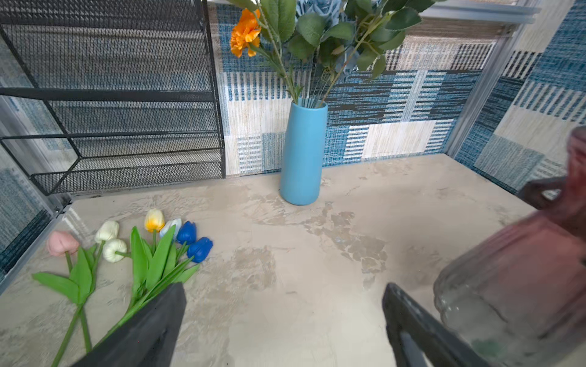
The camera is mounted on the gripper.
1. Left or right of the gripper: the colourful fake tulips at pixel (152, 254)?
Confirmed: left.
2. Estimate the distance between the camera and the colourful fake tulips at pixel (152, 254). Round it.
Roughly 35cm from the viewpoint.
